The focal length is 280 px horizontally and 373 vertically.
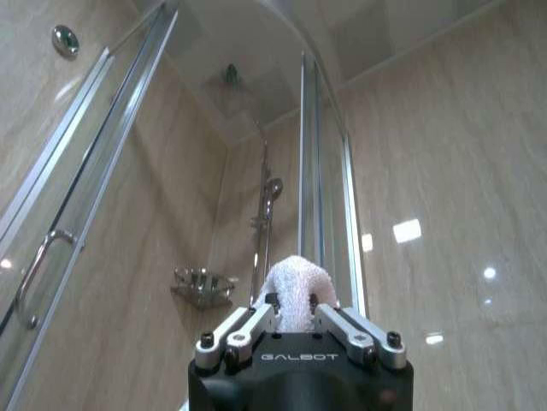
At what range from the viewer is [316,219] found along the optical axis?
0.73 meters

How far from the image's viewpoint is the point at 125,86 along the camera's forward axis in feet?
2.46

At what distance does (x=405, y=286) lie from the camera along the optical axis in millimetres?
910

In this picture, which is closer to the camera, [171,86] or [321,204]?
[321,204]

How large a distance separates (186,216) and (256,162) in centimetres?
46.9

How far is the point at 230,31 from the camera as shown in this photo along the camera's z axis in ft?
4.49

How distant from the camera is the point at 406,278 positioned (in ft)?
3.02

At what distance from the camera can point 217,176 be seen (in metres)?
1.67

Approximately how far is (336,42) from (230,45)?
1.769 feet

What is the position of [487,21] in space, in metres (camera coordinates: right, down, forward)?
(0.951, -0.625, 1.207)

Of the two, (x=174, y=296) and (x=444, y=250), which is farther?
(x=174, y=296)

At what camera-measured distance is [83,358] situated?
86.2cm

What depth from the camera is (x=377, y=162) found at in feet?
3.91

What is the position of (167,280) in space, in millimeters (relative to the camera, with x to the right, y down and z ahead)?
(-469, 232, 1200)

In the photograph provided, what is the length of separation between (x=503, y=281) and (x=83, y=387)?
4.220 ft

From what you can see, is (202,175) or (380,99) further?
(202,175)

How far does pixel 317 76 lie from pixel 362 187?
15.54 inches
